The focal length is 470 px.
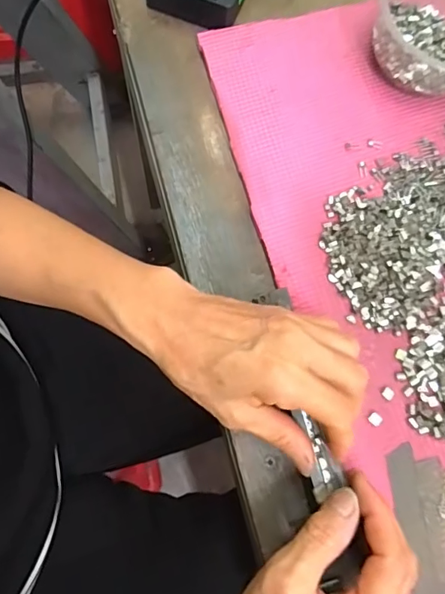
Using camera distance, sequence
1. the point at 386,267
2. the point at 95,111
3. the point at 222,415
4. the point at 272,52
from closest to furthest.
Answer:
the point at 222,415
the point at 386,267
the point at 272,52
the point at 95,111

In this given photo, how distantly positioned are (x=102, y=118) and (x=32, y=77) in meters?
0.187

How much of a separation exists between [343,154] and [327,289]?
107 mm

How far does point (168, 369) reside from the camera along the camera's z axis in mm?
272

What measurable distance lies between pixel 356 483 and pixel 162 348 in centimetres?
13.6

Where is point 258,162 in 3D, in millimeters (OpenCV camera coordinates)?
(27, -103, 351)

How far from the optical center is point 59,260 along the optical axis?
0.958 ft

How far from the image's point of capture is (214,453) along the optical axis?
3.515ft

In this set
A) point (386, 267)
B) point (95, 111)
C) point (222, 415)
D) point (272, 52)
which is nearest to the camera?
point (222, 415)

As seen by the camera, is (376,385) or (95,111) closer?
(376,385)

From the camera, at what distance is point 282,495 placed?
32.9 cm

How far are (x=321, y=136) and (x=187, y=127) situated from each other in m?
0.107

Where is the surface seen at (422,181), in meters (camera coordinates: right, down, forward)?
(0.150, -0.087, 0.352)

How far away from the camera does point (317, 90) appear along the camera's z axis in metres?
0.367

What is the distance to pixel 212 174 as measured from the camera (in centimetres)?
35.7

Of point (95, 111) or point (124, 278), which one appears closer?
point (124, 278)

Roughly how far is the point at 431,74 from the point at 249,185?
6.47 inches

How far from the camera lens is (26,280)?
29.9 cm

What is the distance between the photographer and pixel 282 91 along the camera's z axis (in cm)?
36.3

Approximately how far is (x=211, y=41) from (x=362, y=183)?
0.167 meters

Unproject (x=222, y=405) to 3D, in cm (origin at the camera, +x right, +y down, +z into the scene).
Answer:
(-0.1, 6.0, 27.3)

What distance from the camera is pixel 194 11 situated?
359mm

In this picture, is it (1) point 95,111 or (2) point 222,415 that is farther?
(1) point 95,111
